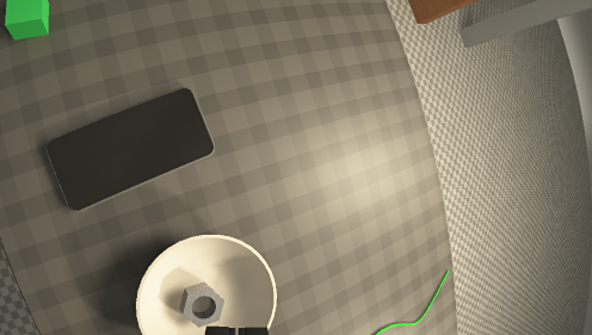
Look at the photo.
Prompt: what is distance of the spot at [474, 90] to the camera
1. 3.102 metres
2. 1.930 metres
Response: 2. 1.930 metres

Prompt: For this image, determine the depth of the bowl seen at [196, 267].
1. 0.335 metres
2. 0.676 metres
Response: 1. 0.335 metres

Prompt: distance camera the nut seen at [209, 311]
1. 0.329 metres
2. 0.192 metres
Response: 1. 0.329 metres

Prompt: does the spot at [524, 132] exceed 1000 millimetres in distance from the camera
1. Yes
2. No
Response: 1. Yes

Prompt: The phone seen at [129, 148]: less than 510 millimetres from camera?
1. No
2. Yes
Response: 2. Yes

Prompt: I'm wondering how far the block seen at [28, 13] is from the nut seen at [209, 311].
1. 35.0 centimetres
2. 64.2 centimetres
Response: 1. 35.0 centimetres

